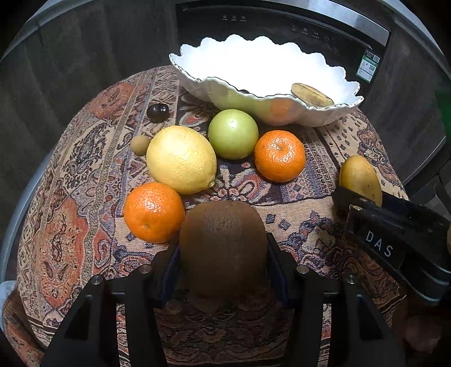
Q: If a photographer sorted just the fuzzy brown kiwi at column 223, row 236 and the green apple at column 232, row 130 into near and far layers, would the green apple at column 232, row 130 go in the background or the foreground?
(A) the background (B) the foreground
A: A
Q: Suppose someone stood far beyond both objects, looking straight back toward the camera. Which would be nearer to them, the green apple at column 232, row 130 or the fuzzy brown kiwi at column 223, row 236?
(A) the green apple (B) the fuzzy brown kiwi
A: A
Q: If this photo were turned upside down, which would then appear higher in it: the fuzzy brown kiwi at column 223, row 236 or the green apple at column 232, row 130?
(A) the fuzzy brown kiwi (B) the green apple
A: A
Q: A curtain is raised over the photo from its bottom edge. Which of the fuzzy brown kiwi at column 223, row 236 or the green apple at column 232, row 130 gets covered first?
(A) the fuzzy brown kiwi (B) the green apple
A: A
